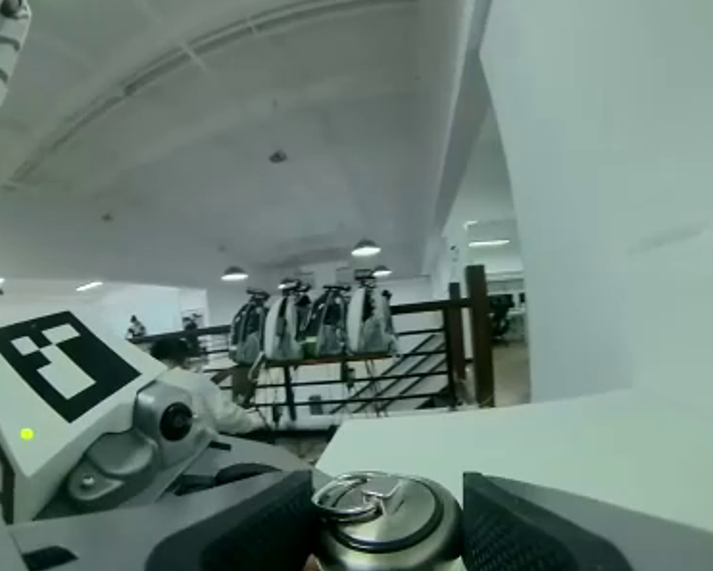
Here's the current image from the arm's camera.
Distance from camera to pixel x=266, y=100 minus distance to pixel x=571, y=183: what is it? 2.25 m.
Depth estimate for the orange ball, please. Not visible.
Any lid in view? Yes.
